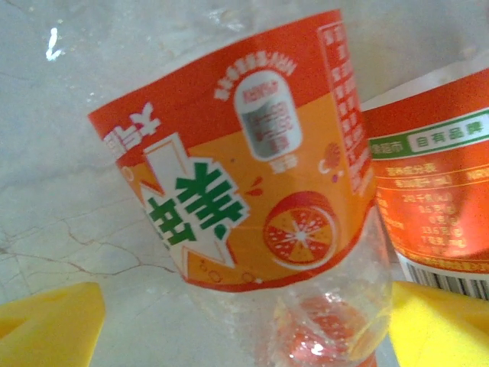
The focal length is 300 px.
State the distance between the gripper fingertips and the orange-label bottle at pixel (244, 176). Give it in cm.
About 5.5 cm.

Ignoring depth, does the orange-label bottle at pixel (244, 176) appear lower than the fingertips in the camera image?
No.

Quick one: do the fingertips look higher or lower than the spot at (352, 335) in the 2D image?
Higher.

